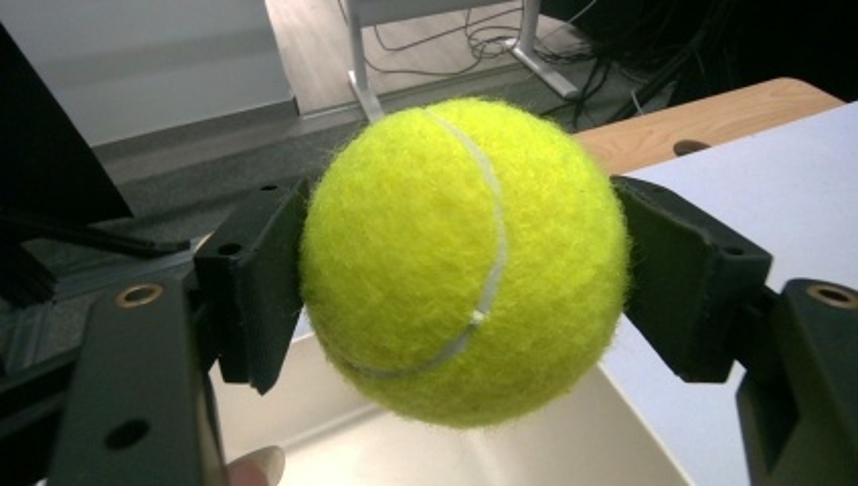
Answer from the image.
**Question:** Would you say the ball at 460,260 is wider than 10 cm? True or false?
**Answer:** False

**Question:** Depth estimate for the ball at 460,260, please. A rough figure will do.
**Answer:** The ball at 460,260 sits about 8 cm away.

